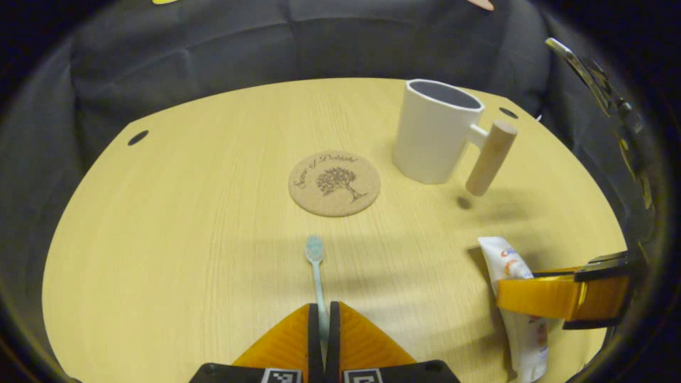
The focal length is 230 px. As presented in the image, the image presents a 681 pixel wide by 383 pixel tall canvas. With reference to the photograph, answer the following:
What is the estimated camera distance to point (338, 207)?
219 mm

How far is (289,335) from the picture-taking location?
0.288 feet

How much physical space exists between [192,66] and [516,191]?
0.789 metres

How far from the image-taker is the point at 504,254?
149mm

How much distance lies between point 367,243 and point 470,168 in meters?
0.194

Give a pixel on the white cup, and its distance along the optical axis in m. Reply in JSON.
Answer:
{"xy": [435, 131], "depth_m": 0.197}

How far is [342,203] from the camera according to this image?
8.73 inches

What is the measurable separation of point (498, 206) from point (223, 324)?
1.053ft

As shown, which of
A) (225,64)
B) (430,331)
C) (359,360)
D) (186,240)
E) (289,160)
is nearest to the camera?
(359,360)

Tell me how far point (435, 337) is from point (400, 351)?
0.304ft

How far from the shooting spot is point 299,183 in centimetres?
23.9

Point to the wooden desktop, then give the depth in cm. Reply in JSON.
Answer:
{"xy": [175, 237], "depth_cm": 18.8}

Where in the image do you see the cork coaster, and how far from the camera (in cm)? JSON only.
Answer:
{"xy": [334, 183], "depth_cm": 23.9}

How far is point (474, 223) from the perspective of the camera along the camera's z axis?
0.694ft

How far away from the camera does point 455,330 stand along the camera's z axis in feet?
0.448

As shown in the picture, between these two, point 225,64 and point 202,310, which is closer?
point 202,310

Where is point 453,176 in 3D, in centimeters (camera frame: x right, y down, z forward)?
(14.1, -2.4, 25.9)

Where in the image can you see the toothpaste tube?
(523, 340)

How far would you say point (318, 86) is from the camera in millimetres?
442

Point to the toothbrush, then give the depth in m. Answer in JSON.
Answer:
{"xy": [316, 273], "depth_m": 0.165}

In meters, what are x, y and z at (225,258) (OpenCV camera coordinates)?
(-0.104, 0.067, 0.177)

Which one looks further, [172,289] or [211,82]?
[211,82]
